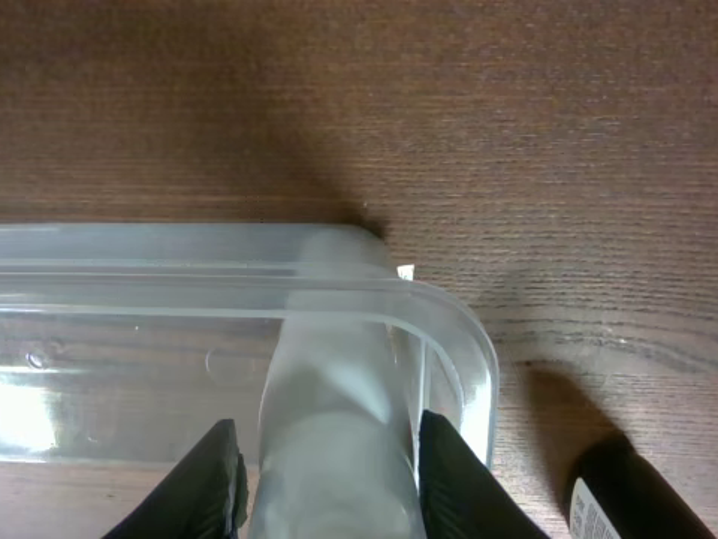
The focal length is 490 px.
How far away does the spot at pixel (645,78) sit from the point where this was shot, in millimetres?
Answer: 172 mm
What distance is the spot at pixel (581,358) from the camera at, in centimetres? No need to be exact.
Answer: 20 cm
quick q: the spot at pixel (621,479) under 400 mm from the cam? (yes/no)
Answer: yes
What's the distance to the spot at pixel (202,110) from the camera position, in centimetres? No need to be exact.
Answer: 17 cm
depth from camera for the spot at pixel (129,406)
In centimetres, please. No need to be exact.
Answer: 21 cm
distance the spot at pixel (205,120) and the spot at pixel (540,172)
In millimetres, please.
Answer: 122 mm
